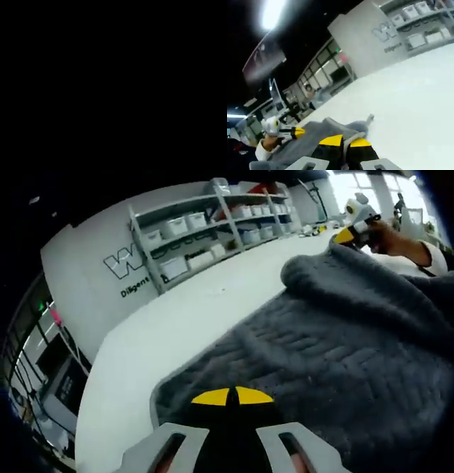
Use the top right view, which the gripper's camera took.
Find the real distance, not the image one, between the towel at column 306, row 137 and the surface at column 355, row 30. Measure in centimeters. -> ~284.5 centimeters
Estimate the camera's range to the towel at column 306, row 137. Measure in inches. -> Roughly 11.1 inches.
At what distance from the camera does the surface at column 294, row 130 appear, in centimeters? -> The camera is 33.6 centimeters from the surface at column 294, row 130.
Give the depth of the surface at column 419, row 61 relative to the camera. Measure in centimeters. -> It's roughly 40.3 centimeters from the lens.
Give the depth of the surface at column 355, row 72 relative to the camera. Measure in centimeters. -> Maybe 293.8 centimeters.
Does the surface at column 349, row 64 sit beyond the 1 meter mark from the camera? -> Yes
